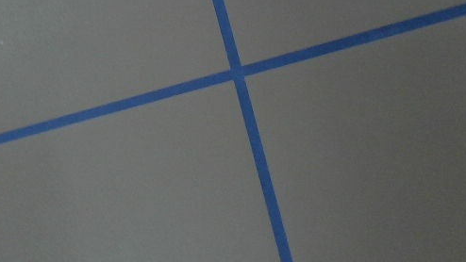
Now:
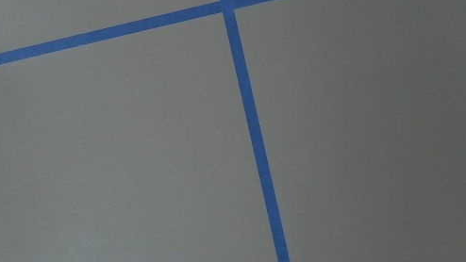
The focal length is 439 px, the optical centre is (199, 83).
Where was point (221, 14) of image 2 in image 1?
[232, 82]
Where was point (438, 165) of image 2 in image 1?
[462, 228]
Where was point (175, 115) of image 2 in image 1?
[193, 180]
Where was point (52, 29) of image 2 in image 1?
[77, 101]
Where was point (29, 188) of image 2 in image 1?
[60, 252]
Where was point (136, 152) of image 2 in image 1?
[157, 216]
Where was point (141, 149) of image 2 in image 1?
[162, 213]
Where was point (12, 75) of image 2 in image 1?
[43, 145]
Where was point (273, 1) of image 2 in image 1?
[282, 67]
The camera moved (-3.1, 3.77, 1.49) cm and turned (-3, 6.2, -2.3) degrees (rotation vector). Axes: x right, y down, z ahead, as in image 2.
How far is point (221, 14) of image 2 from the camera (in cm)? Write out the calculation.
Match in image 1: (232, 82)
Lens distortion: small
With the camera's turn undone = (232, 82) rotated by (3, -6.2, 2.3) degrees = (185, 59)
Shift in y = 59 - 14 = 45 px
Pixels from centre = 59 - 83 = -24 px
Depth = (focal length × move down - pixels from centre × move ahead) / shift = (439 × 3.77 - (-24) × 1.49) / 45 = (1655.03 - (-35.76)) / 45 = 1690.79 / 45 = 37.6 cm
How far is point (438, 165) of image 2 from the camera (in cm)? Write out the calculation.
Match in image 1: (462, 228)
Lens distortion: small
With the camera's turn undone = (462, 228) rotated by (3, -6.2, 2.3) degrees = (393, 205)
Shift in x = 393 - 438 = -45 px
Pixels from centre = 393 - 199 = 194 px
Depth = (focal length × move right - pixels from centre × move ahead) / shift = (439 × (-3.1) - 194 × 1.49) / (-45) = (-1360.9 - 289.06) / (-45) = -1649.96 / (-45) = 36.7 cm
